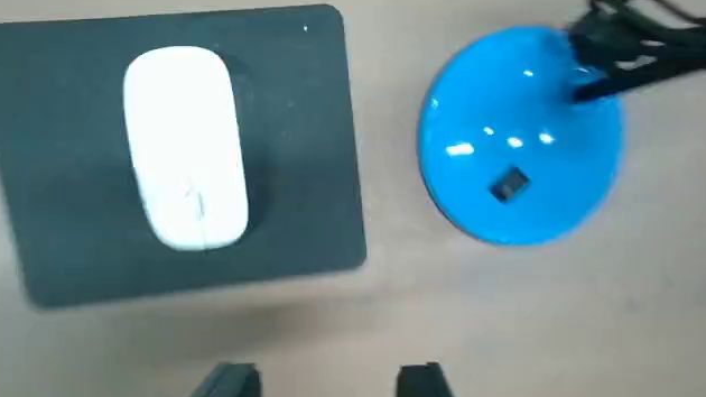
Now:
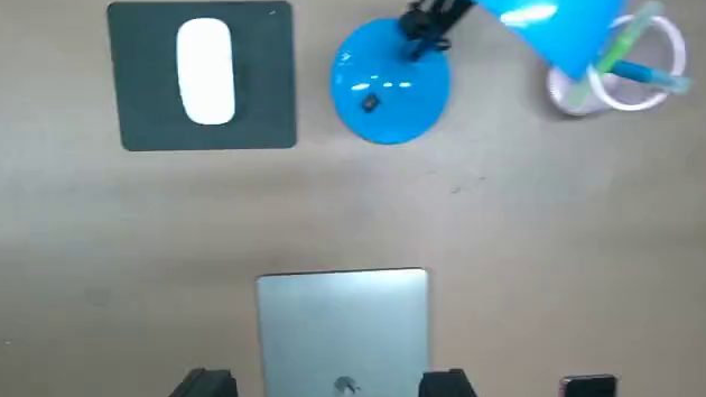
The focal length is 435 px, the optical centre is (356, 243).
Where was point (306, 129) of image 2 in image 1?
[379, 232]
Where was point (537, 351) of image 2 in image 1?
out of view
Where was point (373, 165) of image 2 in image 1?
[501, 282]
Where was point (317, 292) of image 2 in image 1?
out of view
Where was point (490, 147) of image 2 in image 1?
[683, 230]
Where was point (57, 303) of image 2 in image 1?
out of view
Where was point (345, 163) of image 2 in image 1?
[454, 284]
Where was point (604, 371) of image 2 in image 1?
out of view
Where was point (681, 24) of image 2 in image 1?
out of view
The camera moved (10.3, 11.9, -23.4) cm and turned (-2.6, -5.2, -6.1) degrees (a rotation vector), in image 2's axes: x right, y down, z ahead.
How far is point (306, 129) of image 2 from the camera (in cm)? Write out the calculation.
Match in image 1: (379, 232)
Lens distortion: small
Without the rotation = (379, 232) rotated by (2.6, 5.2, 6.1) degrees = (421, 217)
Shift in x = 421 − 306 = 115 px
Pixels from centre = 421 − 356 = 65 px
Depth = (focal length × move right − pixels from centre × move ahead) ÷ shift = (435 × 10.3 − 65 × (-23.4)) ÷ 115 = (4480.5 − (-1521)) ÷ 115 = 6001.5 ÷ 115 = 52.2 cm
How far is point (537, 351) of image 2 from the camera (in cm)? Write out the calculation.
Match in image 1: out of view, so can't triangulate
Depth ≈ 57.3 cm
